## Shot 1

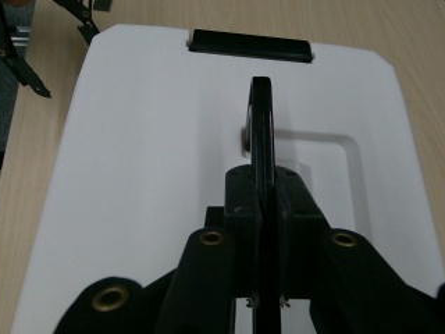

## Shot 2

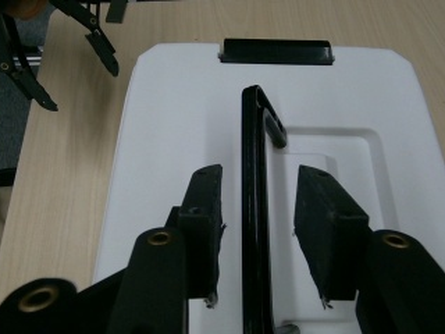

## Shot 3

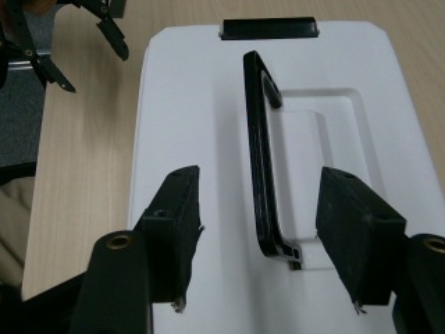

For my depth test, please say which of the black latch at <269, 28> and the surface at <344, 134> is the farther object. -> The black latch at <269, 28>
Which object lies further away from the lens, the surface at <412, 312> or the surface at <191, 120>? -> The surface at <191, 120>
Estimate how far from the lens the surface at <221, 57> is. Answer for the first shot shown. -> Approx. 16.4 cm
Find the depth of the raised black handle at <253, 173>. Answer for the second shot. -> Approx. 10.3 cm
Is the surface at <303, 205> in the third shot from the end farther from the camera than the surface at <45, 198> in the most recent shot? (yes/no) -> No
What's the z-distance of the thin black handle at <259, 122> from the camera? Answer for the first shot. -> Approx. 10.3 cm
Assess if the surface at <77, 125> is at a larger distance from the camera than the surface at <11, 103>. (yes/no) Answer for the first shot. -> No
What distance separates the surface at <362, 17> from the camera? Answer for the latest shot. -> Approx. 41.9 cm
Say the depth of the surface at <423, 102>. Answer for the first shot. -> Approx. 38.5 cm
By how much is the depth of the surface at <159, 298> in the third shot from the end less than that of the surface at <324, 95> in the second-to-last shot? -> 11.4 cm
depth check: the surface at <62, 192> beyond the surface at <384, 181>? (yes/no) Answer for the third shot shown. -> Yes
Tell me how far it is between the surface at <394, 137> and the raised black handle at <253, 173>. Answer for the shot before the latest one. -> Approx. 10.7 cm
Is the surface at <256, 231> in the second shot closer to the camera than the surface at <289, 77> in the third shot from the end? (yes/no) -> Yes
